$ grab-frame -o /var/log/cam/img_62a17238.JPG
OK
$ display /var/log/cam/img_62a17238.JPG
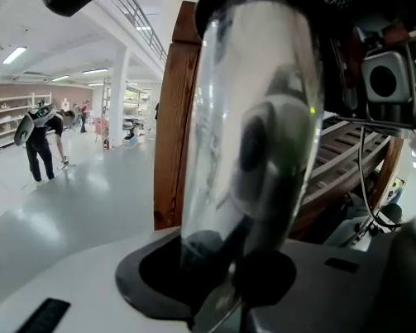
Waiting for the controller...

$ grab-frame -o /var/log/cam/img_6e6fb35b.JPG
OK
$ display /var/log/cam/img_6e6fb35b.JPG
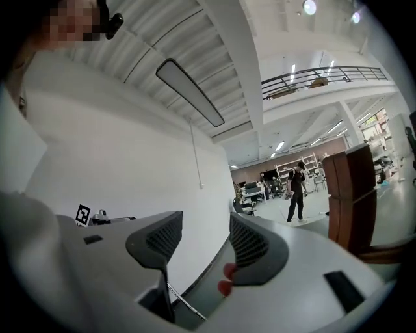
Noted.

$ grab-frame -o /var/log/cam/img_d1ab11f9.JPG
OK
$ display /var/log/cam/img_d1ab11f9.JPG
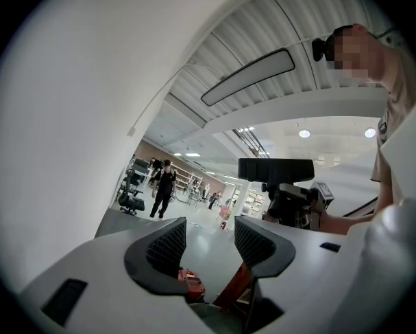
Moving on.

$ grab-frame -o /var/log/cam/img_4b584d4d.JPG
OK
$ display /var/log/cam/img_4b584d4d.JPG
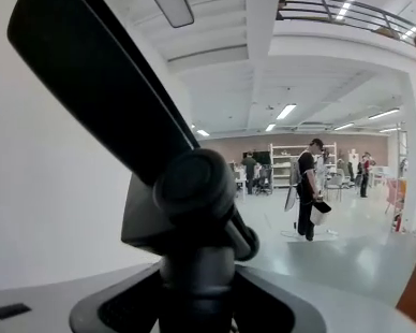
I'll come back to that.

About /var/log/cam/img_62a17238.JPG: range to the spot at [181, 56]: 9.9 in
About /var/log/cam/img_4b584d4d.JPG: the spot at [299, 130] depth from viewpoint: 223.5 in
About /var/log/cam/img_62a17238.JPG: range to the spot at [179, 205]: 16.3 in
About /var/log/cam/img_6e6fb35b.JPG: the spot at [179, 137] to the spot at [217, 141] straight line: 55.2 in
